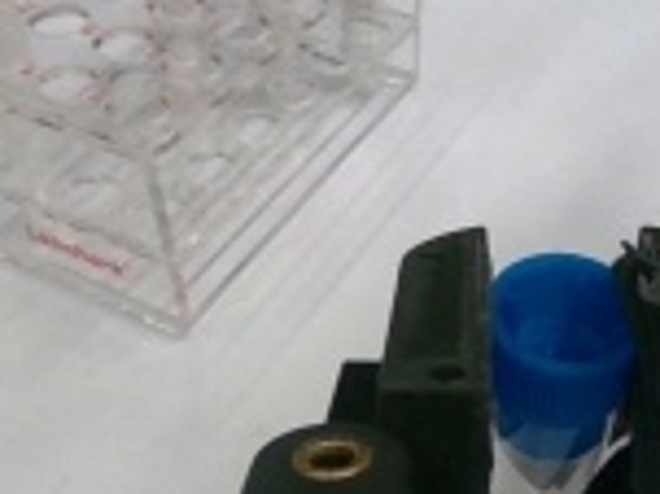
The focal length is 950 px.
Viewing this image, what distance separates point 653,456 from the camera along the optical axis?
8.5 cm

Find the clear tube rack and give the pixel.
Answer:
[120, 251]

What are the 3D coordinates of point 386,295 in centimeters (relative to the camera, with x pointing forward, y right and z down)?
(30.9, 1.9, 1.6)

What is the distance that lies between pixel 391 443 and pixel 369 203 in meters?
0.271

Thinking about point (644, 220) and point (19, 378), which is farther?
point (644, 220)

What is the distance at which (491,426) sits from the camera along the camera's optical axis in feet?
0.257

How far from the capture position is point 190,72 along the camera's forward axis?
281mm

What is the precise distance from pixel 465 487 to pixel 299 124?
301 mm

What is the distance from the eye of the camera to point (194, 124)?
10.37 inches

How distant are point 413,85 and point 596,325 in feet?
0.991

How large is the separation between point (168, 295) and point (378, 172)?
0.091 metres

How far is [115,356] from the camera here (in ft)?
0.970

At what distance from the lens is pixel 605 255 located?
1.035 feet

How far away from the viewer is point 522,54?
0.404 metres

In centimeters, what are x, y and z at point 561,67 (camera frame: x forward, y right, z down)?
(39.6, 9.9, -7.6)

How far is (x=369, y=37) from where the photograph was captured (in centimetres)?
35.9

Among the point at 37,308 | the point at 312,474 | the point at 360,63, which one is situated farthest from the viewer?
the point at 360,63

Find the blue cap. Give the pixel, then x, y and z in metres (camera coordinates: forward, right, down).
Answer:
(557,347), at (0.097, 0.024, 0.011)

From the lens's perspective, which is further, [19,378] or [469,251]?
[19,378]
